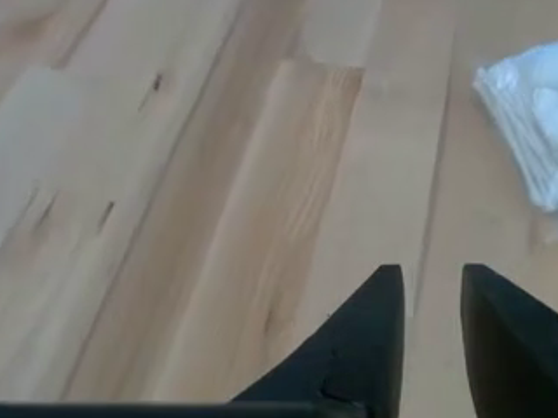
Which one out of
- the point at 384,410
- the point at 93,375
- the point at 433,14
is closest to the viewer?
the point at 384,410

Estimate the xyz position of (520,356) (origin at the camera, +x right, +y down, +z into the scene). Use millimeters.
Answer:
(30, 19, 68)

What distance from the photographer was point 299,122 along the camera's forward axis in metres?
0.276

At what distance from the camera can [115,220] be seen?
262 millimetres

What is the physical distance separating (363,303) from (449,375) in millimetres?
136

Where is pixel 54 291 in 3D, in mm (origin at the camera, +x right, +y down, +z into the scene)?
(-88, 33, 248)

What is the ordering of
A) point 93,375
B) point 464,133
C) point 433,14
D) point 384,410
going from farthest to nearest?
point 433,14 → point 464,133 → point 93,375 → point 384,410

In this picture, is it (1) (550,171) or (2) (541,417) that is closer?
(2) (541,417)

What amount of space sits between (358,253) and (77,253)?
0.117m

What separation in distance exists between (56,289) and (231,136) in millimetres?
98

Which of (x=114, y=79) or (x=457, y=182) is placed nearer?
(x=457, y=182)

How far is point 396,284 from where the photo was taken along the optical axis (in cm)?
9.3

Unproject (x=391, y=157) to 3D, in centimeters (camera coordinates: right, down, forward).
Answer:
(5.2, -2.4, 25.6)

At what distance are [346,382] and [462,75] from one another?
248 mm

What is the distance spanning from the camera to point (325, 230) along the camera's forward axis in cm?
24.2

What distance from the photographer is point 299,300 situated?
0.747ft

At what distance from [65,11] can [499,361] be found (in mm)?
337

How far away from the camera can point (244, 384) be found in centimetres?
21.4

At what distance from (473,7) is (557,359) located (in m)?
0.285

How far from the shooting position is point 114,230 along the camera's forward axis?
25.9 centimetres

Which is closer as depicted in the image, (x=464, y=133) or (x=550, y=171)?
(x=550, y=171)

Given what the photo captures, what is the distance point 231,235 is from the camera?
249 millimetres

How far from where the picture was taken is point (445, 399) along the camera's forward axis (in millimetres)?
197
